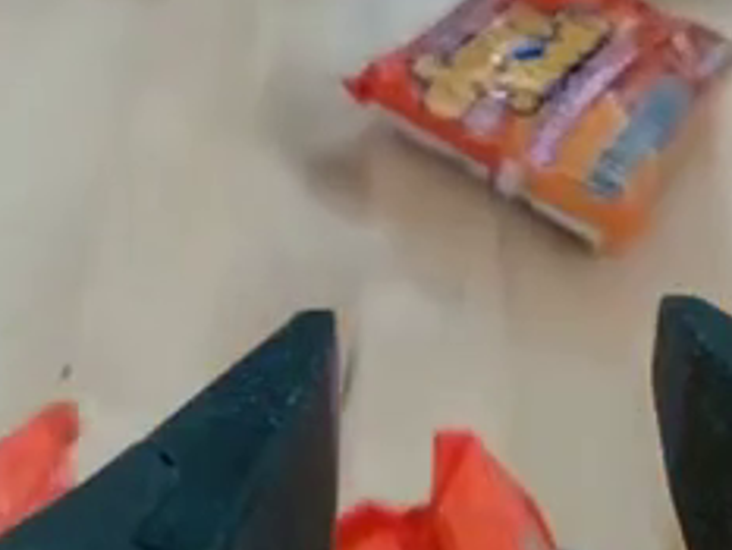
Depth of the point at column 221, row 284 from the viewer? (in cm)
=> 35.5 cm.
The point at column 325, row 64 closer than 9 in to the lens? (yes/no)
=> No.
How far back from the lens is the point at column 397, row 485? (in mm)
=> 317 mm.
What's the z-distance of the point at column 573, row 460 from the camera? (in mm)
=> 331 mm.
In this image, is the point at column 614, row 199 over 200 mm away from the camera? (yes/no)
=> Yes.
